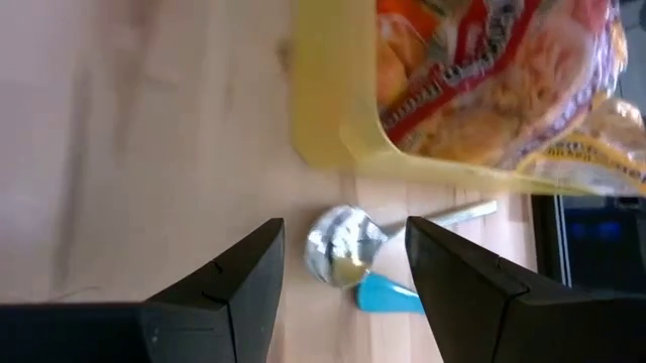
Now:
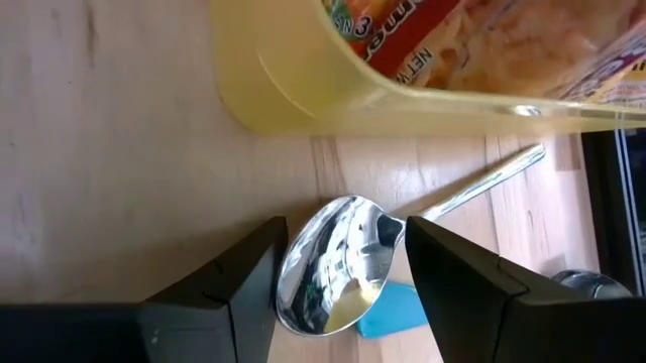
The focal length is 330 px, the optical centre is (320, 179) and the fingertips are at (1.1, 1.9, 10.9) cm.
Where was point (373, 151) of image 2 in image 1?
[379, 187]
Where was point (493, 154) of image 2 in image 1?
[460, 200]
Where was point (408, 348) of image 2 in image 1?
[388, 325]
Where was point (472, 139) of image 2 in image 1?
[445, 188]
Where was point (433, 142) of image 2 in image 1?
[418, 186]
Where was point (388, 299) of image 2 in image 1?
[373, 285]
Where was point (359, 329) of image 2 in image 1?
[358, 302]
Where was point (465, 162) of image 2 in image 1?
[439, 202]
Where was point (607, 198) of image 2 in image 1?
[548, 246]
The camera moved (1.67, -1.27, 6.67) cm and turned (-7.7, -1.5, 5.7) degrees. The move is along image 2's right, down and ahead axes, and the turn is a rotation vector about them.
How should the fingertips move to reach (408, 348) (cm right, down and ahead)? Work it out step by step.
Match in image 1: (388, 325)
Lens distortion: small
Corrected for the turn = (388, 325) rotated by (7.7, 1.5, -5.7) degrees = (405, 268)
Disparity in y = 268 − 348 = -80 px
Pixels from centre = 268 − 179 = 89 px
Depth = (focal length × move down − pixels from centre × move ahead) / disparity = (330 × (-1.27) − 89 × 6.67) / (-80) = (-419.1 − 593.63) / (-80) = -1012.73 / (-80) = 12.7 cm
Right of the camera = (x − centre x) × depth / focal length = (408 − 320) × 12.7 / 330 = 3.4 cm
Down from the camera = (y − centre y) × depth / focal length = (348 − 179) × 12.7 / 330 = 6.5 cm
From the fingertips = (right, down, depth) − fingertips = (3.4, 6.5, 12.7) − (1.1, 1.9, 10.9) = (2.3, 4.6, 1.8) cm
Would the fingertips close on that exact spot? no
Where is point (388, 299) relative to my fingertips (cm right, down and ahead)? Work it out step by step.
Match in image 1: (373, 285)
Lens distortion: small
Corrected for the turn = (373, 285) rotated by (7.7, 1.5, -5.7) degrees = (388, 232)
Disparity in y = 232 − 299 = -67 px
Pixels from centre = 232 − 179 = 53 px
Depth = (focal length × move down − pixels from centre × move ahead) / disparity = (330 × (-1.27) − 53 × 6.67) / (-67) = (-419.1 − 353.51) / (-67) = -772.61 / (-67) = 11.5 cm
Right of the camera = (x − centre x) × depth / focal length = (388 − 320) × 11.5 / 330 = 2.4 cm
Down from the camera = (y − centre y) × depth / focal length = (299 − 179) × 11.5 / 330 = 4.2 cm
From the fingertips = (right, down, depth) − fingertips = (2.4, 4.2, 11.5) − (1.1, 1.9, 10.9) = (1.3, 2.3, 0.6) cm
Would the fingertips close on that exact spot? no
